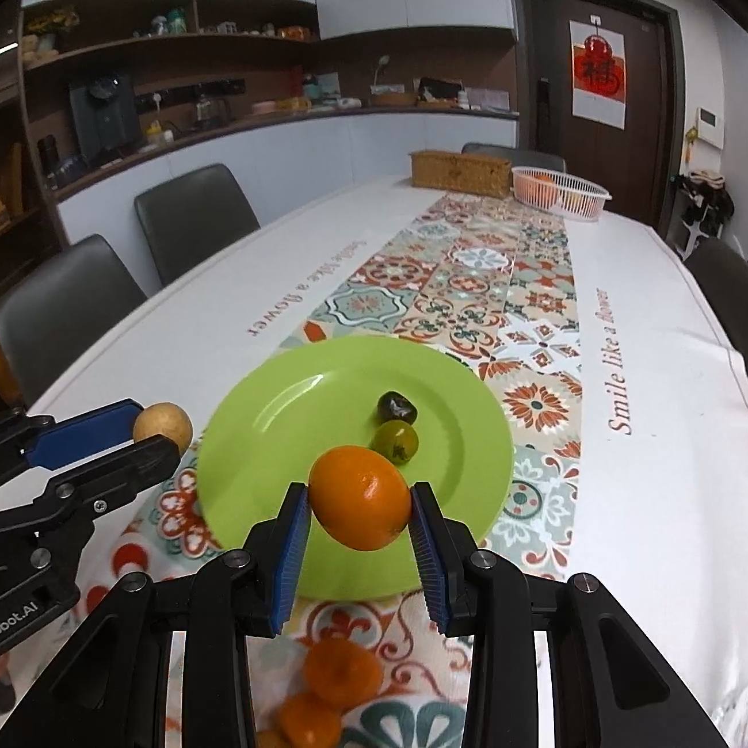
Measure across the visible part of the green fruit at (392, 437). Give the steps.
True span ≈ 2.9 cm
Endpoints: (378, 428), (415, 452)
Apparent span = sqrt((415 - 378)^2 + (452 - 428)^2) = 44 px
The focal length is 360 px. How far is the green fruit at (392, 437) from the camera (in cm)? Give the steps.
Distance = focal length * true span / apparent span = 360 * 2.9 / 44 = 23.7 cm
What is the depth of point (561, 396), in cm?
27.4
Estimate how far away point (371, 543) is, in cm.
11.1
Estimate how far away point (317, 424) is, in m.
0.270
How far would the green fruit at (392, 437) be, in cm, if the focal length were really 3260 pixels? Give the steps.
Distance = focal length * true span / apparent span = 3260 * 2.9 / 44 = 214.9 cm
